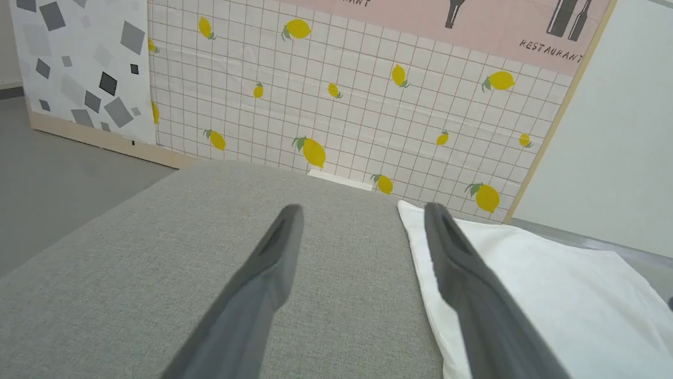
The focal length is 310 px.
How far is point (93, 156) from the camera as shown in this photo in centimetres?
121.5

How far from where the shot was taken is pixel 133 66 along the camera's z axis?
3.450 ft

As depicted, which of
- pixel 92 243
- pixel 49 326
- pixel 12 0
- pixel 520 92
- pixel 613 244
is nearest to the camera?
pixel 49 326

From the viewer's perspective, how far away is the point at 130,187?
3.528 ft

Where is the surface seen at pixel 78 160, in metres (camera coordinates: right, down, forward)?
(-0.956, -0.109, 1.174)

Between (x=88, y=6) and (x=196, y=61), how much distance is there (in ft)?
1.241

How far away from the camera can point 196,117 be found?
109.7cm

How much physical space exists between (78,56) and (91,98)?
14.2 centimetres

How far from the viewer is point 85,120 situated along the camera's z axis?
1.194 metres

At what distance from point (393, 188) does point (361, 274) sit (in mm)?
748

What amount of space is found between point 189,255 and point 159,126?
1.002m

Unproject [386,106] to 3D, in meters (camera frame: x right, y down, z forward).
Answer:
(0.154, -0.255, 0.952)

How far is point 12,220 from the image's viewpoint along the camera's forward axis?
0.850 meters

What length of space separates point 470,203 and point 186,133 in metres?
1.020

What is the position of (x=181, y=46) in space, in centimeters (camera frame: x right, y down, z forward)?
(-48.4, -44.8, 99.4)

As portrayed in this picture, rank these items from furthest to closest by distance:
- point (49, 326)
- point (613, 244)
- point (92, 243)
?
point (613, 244) → point (92, 243) → point (49, 326)

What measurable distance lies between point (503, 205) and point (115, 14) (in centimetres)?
138.1

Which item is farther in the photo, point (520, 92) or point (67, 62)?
point (67, 62)

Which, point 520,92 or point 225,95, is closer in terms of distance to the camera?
point 520,92

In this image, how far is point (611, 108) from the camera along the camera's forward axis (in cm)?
97.0

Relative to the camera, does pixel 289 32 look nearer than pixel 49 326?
No

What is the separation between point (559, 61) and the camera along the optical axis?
31.90 inches

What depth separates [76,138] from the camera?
124.3 centimetres
